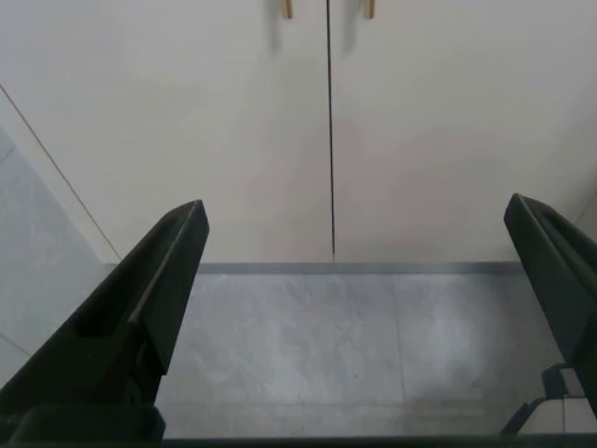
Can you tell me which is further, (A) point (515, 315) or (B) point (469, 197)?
(A) point (515, 315)

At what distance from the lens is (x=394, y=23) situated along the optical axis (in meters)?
0.426

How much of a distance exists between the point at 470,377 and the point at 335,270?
0.356m

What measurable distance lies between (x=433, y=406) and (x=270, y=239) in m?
0.425

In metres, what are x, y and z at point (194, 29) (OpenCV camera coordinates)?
(-0.112, -0.213, 0.451)

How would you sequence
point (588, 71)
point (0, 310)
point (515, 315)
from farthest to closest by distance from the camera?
point (515, 315) > point (0, 310) > point (588, 71)

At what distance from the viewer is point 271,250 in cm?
76.6

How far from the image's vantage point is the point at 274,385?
77.3cm

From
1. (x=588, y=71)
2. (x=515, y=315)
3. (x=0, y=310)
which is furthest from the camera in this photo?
(x=515, y=315)

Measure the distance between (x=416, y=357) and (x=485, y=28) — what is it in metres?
0.595

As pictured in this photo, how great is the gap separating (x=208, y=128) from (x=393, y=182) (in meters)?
0.279

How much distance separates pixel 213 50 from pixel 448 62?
0.270 meters

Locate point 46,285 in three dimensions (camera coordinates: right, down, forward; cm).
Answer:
(-40.3, 9.9, 67.5)

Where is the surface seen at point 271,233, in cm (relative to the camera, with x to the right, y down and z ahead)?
(-4.5, 1.6, 72.6)

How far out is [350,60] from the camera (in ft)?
1.524

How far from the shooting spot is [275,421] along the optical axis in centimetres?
72.9

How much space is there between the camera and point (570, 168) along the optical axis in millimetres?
564

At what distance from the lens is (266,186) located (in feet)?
2.083

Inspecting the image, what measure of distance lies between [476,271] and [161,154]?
27.53 inches

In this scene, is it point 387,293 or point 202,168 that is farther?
point 387,293

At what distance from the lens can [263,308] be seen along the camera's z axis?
0.887m

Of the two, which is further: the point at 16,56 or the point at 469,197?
the point at 469,197

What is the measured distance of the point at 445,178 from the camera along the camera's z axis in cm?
59.8
